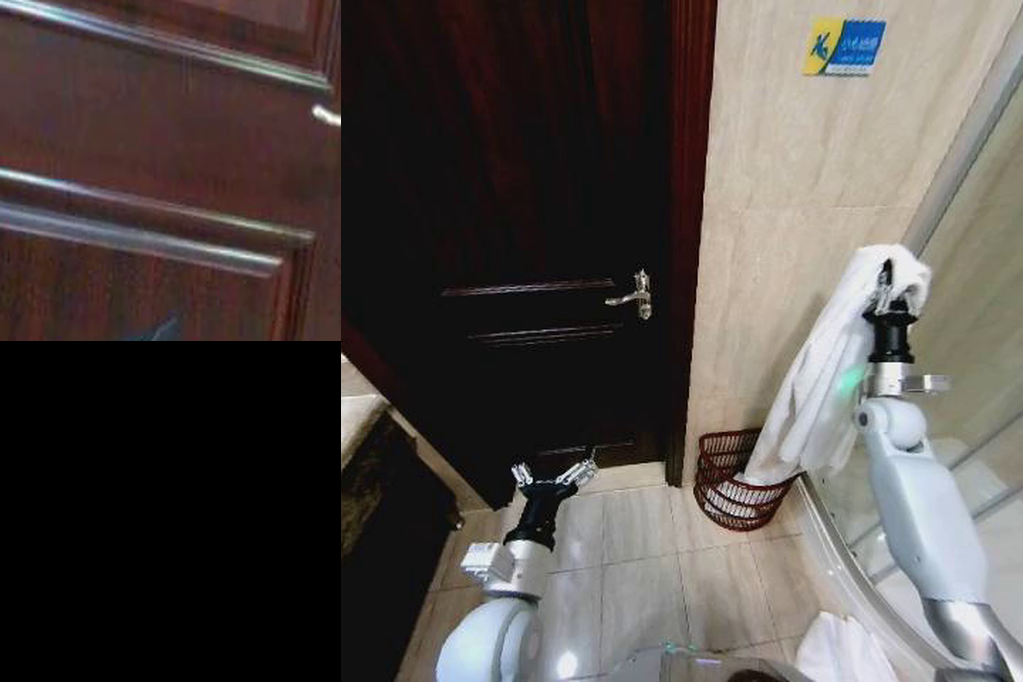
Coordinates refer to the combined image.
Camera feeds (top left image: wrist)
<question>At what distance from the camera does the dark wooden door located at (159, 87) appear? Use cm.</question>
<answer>That's 62.2 cm.</answer>
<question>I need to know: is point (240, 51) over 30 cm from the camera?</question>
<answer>yep</answer>
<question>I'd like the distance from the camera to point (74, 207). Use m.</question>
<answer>I'd say 0.635 m.</answer>
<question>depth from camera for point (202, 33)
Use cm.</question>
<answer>Point (202, 33) sits about 62.1 cm away.</answer>
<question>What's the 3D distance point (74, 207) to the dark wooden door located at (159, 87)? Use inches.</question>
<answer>approx 5.5 in</answer>
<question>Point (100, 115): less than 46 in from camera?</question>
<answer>yep</answer>
